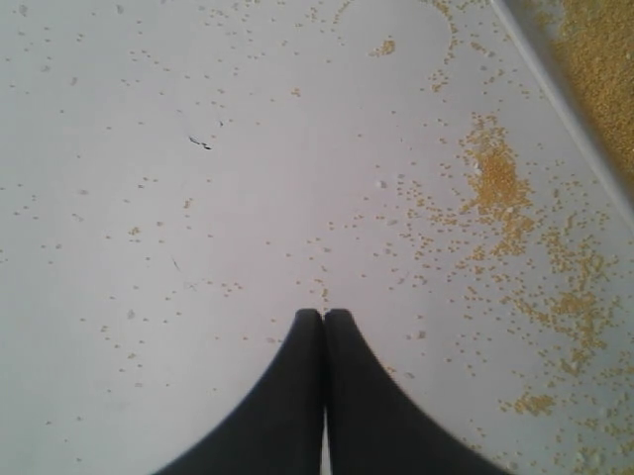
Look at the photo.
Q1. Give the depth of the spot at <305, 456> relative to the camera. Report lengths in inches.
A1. 2.5in.

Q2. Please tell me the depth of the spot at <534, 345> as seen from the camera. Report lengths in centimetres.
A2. 26.0cm.

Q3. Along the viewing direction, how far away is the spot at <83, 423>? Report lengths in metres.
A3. 0.260m.

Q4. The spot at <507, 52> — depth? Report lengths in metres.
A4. 0.280m.

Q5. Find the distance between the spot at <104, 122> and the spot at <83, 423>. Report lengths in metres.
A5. 0.164m.

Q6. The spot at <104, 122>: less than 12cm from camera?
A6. No.

